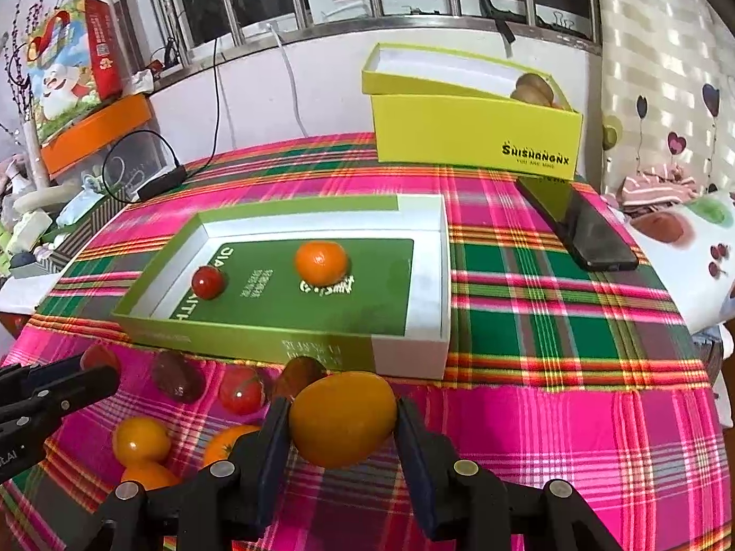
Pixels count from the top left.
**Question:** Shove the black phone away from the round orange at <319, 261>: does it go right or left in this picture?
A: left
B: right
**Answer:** B

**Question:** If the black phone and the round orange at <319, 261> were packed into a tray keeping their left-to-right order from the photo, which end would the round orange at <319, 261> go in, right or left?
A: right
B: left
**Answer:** B

